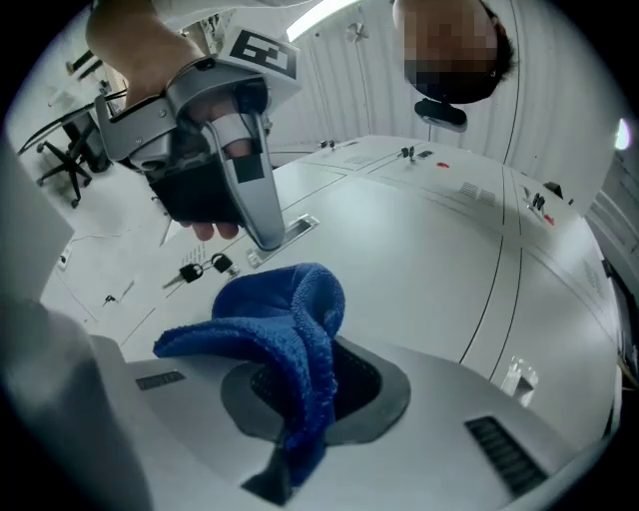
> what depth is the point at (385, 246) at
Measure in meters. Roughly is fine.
Its depth is about 0.16 m.
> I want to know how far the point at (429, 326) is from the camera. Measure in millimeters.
Looks like 98 mm.
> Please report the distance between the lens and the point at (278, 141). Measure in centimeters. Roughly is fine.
About 326 cm.
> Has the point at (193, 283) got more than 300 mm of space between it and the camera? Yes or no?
no
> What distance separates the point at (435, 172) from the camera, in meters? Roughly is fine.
That's 0.25 m.
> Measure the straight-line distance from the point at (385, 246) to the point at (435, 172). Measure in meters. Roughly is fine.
The distance is about 0.26 m.
